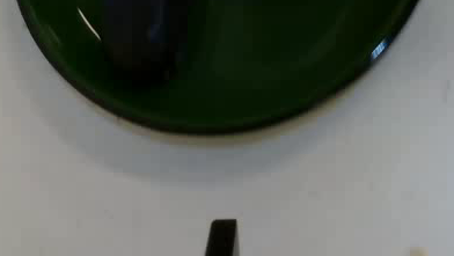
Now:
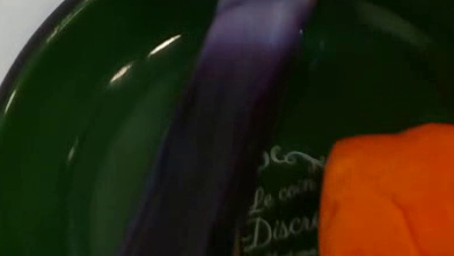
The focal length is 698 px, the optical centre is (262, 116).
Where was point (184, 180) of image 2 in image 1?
out of view
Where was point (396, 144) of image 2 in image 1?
out of view
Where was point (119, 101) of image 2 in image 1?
out of view
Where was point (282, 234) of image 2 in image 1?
out of view
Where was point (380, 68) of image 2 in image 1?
out of view
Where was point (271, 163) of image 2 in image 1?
out of view
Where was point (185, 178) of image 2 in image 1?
out of view
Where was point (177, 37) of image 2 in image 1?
out of view
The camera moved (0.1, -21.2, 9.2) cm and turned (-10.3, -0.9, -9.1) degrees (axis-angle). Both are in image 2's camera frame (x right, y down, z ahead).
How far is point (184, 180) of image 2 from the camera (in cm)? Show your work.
In image 1: out of view, so can't triangulate
Depth: about 23.5 cm
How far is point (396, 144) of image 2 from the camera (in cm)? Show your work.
In image 1: out of view, so can't triangulate
Depth: about 21.5 cm
